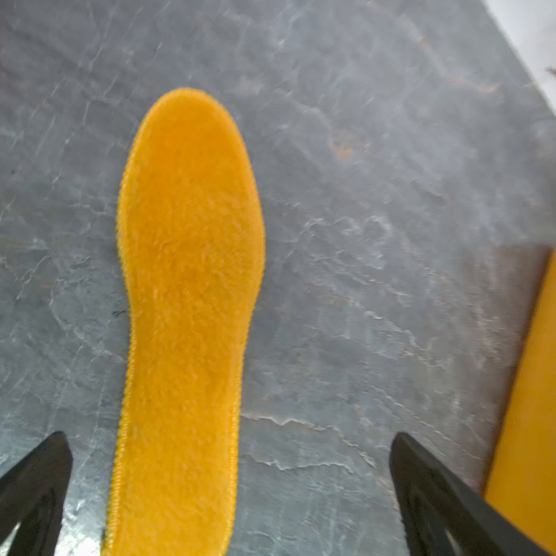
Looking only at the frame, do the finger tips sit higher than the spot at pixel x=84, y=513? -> Yes.
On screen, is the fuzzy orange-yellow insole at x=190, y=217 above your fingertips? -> Yes.
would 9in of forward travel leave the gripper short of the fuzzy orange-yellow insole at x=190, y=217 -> No.
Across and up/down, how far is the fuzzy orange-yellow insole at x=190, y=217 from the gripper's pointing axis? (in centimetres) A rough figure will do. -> Left by 2cm / up by 4cm.
